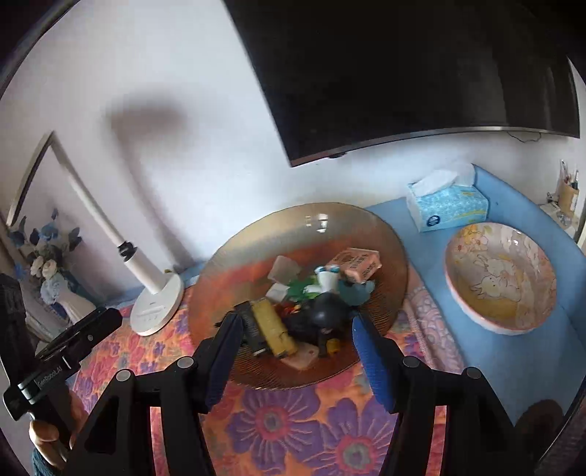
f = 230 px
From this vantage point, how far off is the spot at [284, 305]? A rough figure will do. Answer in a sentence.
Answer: The camera sees the spot at [284, 305] at a depth of 11 in.
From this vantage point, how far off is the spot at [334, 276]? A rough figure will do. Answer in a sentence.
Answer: The camera sees the spot at [334, 276] at a depth of 10 in.
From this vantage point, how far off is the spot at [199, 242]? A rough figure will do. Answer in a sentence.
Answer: The camera sees the spot at [199, 242] at a depth of 18 in.
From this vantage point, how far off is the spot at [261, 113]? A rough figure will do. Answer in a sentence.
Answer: The camera sees the spot at [261, 113] at a depth of 12 in.
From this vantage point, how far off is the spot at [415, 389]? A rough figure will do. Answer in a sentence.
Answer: The camera sees the spot at [415, 389] at a depth of 2 in.
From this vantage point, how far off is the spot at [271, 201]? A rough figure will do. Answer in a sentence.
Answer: The camera sees the spot at [271, 201] at a depth of 16 in.
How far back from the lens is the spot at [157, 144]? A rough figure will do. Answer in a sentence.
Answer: The distance from the camera to the spot at [157, 144] comes out to 12 in.
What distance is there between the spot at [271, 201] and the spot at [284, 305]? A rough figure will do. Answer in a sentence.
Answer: The Euclidean distance from the spot at [271, 201] to the spot at [284, 305] measures 8 in.
